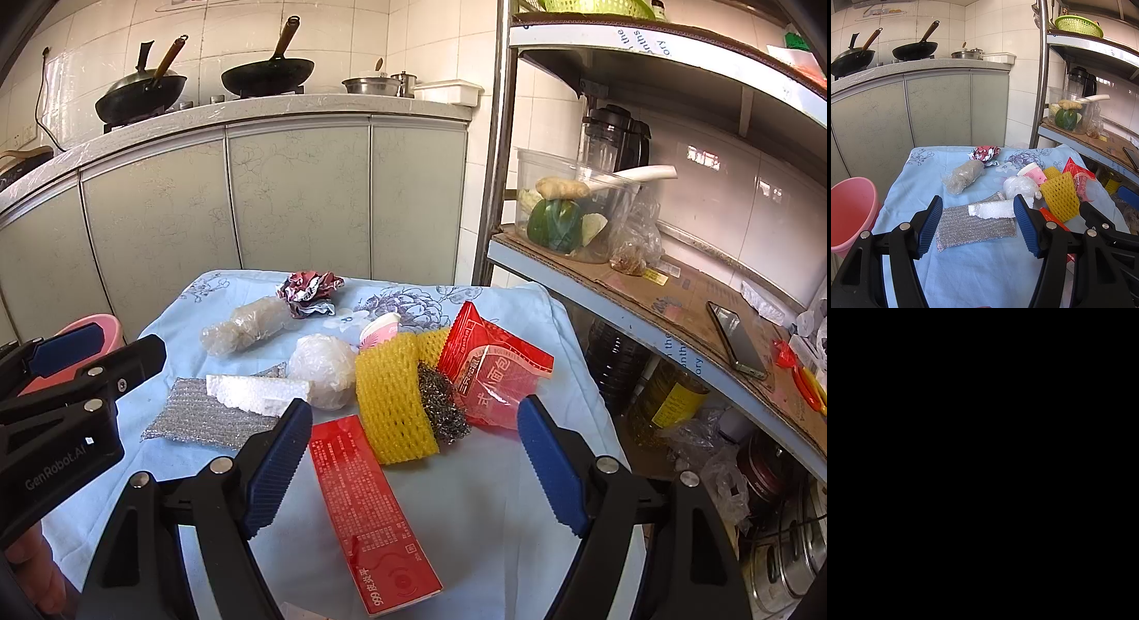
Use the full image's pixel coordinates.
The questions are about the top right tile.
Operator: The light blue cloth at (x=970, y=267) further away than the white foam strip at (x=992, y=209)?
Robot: no
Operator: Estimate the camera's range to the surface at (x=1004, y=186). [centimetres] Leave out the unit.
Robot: 26.6
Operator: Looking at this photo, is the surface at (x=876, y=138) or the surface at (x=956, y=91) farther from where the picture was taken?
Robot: surface at (x=956, y=91)
